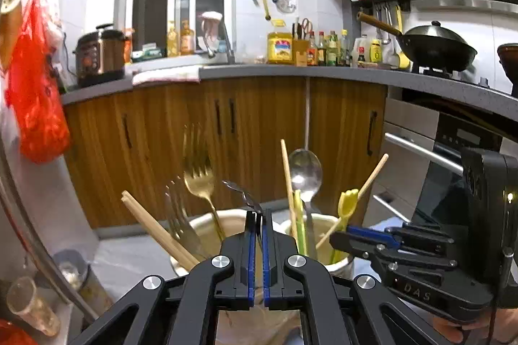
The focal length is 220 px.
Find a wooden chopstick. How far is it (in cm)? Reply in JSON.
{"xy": [142, 215], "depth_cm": 11.4}
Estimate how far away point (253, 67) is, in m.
0.867
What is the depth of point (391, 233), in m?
0.168
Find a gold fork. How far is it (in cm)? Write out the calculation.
Position in the image: (198, 176)
Opposite edges: (186, 187), (214, 180)
Span in pixels = √((214 - 186)² + (187 - 180)²) = 29 px
Actual span ≈ 2.4 cm
Distance = focal length · actual span / span in pixels = 220 · 2.4 / 29 = 18.2 cm
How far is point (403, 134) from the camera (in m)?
0.546
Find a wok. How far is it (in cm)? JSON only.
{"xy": [433, 46], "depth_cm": 50.1}
